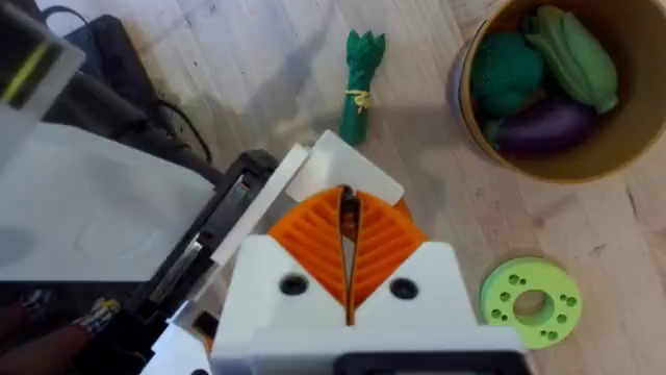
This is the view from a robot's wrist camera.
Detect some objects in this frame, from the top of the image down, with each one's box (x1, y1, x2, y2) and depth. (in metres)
1. green toy corn: [526, 5, 618, 114]; 0.276 m
2. green toy asparagus: [340, 30, 385, 146]; 0.332 m
3. green toy broccoli: [471, 31, 544, 118]; 0.292 m
4. purple toy eggplant: [484, 97, 597, 156]; 0.309 m
5. lime green plastic ring: [481, 257, 582, 349]; 0.357 m

